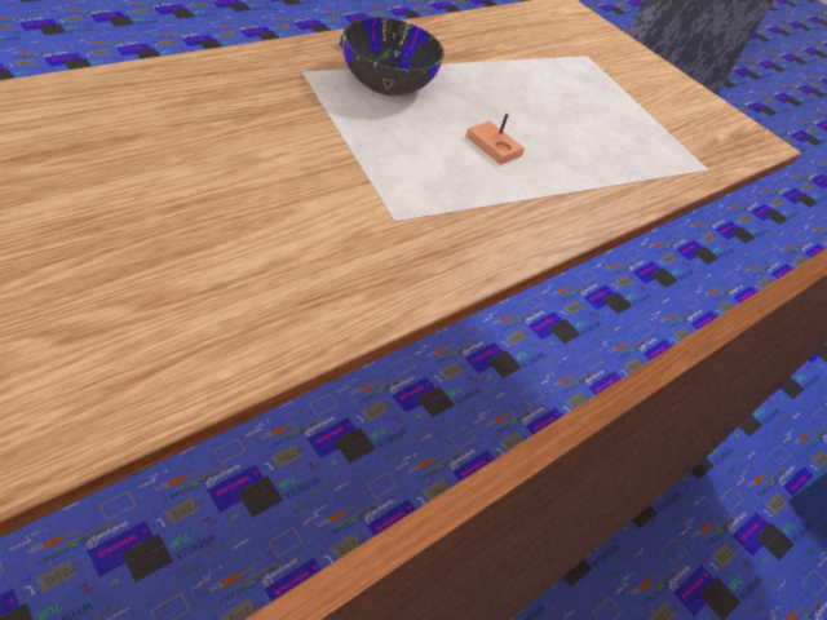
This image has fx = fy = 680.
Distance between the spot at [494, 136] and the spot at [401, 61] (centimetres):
24.6 cm
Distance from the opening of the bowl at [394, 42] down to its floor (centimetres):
6.6 cm
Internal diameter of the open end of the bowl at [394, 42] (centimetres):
16.4 cm
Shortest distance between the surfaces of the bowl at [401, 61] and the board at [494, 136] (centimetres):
10.6 cm
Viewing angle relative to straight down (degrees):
43°
